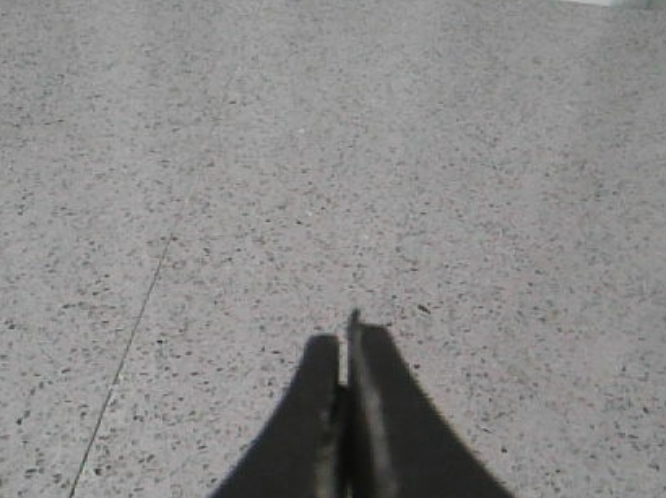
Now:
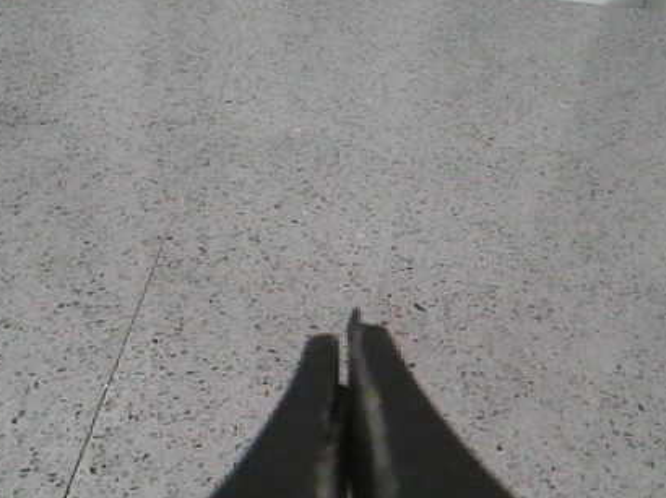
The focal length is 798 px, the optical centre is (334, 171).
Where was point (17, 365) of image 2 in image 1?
[22, 366]
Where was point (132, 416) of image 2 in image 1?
[137, 417]
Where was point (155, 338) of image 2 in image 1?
[159, 339]
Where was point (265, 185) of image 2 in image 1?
[270, 186]
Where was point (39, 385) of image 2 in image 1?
[44, 385]
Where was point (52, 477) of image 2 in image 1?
[57, 478]
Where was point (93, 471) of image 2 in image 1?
[98, 472]
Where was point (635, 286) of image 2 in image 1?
[640, 288]
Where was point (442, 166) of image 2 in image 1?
[446, 167]
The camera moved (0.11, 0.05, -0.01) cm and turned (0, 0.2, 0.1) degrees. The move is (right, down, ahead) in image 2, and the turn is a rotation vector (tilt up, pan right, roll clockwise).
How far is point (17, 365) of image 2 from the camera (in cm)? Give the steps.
Match in image 1: (22, 366)
Lens distortion: small
With the camera's turn undone = (22, 366) rotated by (0, -0.2, -0.1) degrees = (19, 367)
Parallax in x = 19 - 17 = 2 px, too small to triangulate
Depth ≈ 31.6 cm
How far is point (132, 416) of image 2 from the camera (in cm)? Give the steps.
Match in image 1: (137, 417)
Lens distortion: small
With the camera's turn undone = (137, 417) rotated by (0, -0.2, -0.1) degrees = (134, 418)
Parallax in x = 134 - 132 = 2 px, too small to triangulate
Depth ≈ 30.4 cm
